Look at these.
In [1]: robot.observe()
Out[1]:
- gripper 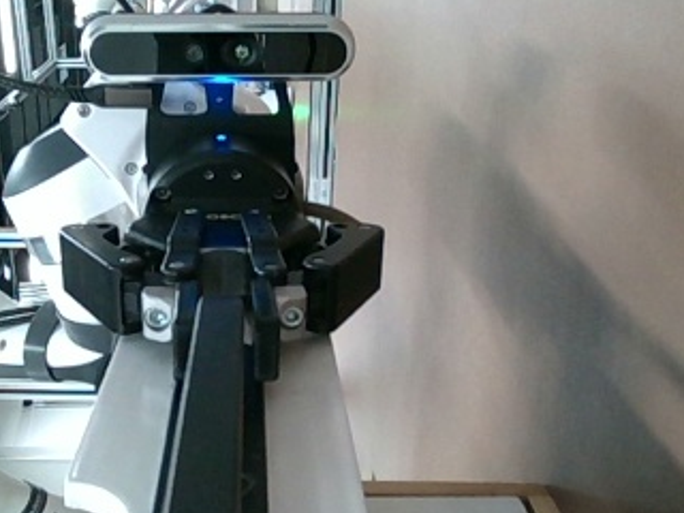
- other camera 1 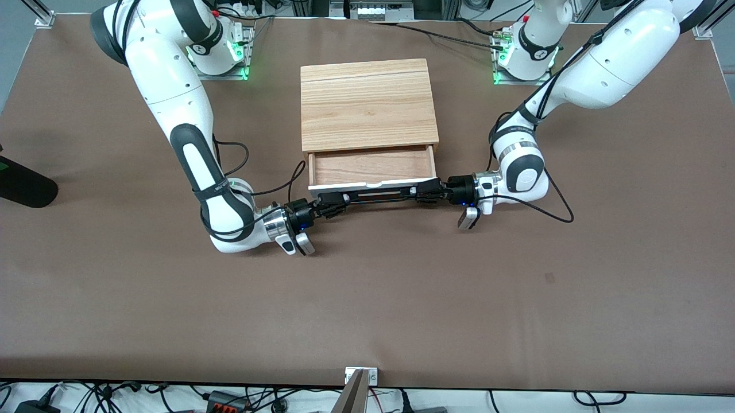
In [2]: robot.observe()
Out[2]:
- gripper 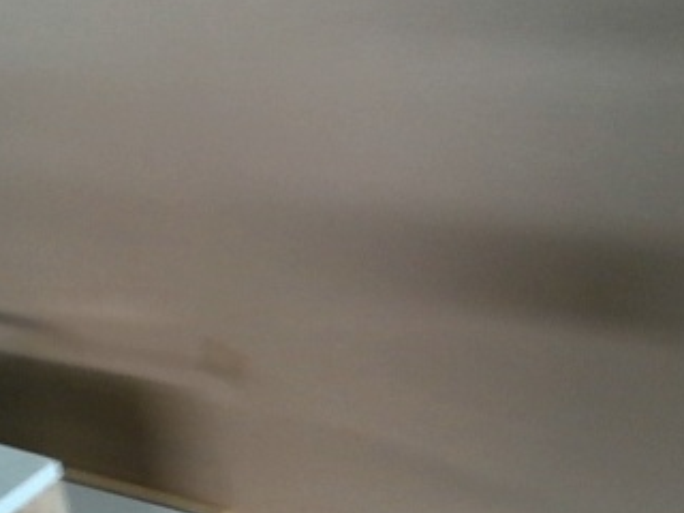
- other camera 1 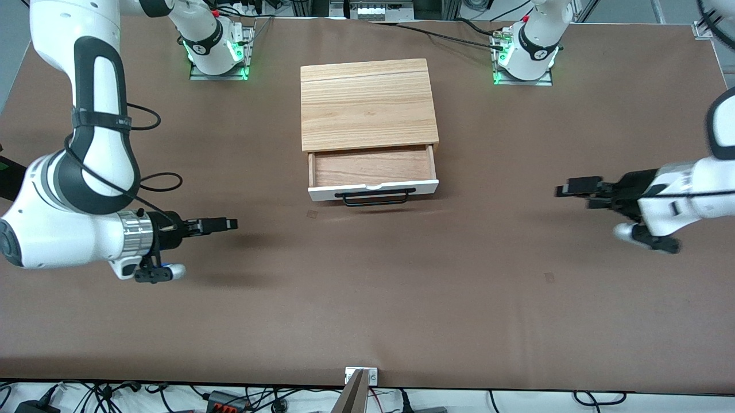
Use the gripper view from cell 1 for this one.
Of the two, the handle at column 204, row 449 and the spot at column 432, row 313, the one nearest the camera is the handle at column 204, row 449.
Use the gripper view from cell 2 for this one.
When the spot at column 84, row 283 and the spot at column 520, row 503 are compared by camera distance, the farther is the spot at column 84, row 283.
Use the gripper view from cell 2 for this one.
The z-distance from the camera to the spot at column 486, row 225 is 36 centimeters.
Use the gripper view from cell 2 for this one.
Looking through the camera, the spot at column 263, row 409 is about 45 centimeters away.
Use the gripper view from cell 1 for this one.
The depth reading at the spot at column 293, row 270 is 29 centimeters.
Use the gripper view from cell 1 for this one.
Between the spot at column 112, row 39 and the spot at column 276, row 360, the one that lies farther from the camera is the spot at column 112, row 39.
